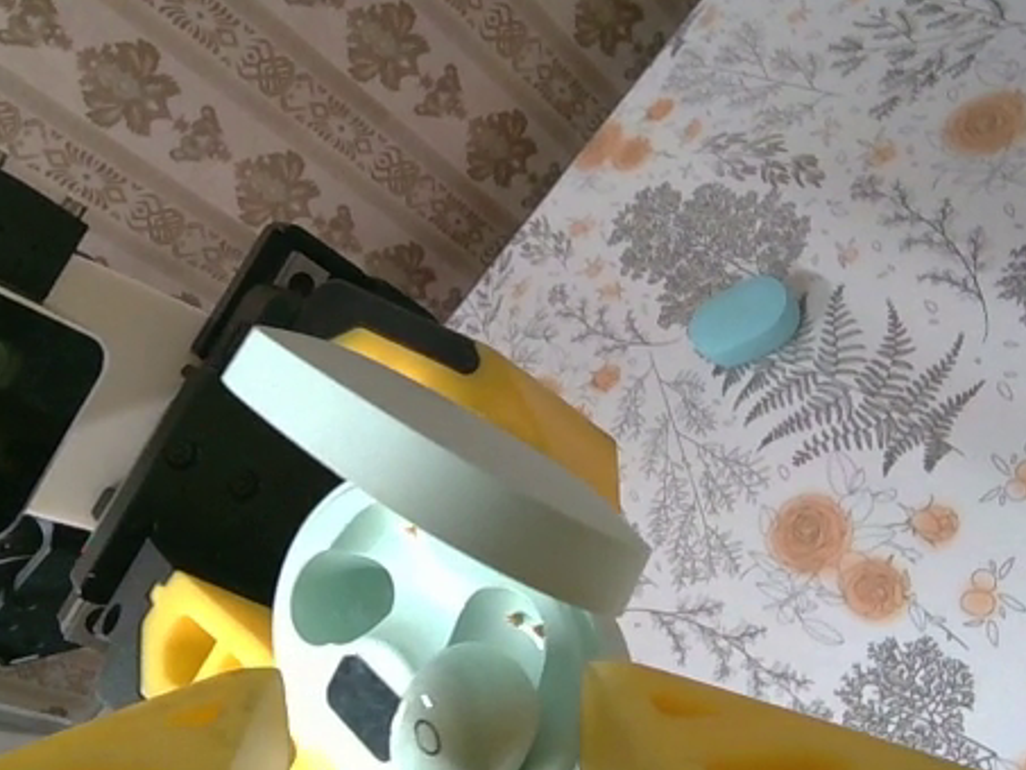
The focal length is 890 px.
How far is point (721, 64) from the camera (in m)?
0.631
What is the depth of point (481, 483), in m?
0.096
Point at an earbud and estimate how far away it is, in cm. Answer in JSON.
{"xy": [463, 728], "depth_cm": 10.0}
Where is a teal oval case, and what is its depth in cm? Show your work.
Pixel: (746, 320)
Endpoints: (695, 347), (801, 295)
Size in pixels = √((801 − 695)² + (347 − 295)²) = 118 px
Real size ≈ 6.2 cm
Depth = focal length × real size / size in pixels = 890 × 6.2 / 118 = 46.8 cm
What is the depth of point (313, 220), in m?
0.725
